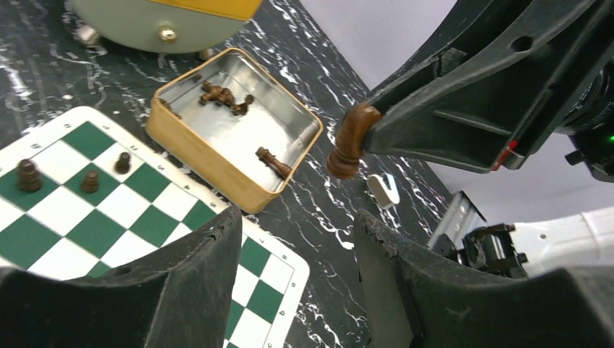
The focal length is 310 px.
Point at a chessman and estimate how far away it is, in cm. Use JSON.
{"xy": [280, 167], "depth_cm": 44.8}
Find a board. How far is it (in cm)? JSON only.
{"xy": [73, 233], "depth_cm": 28.4}
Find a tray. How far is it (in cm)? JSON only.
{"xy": [177, 122], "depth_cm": 34.1}
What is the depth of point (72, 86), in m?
0.353
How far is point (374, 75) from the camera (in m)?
0.772
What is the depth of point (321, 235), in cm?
45.3
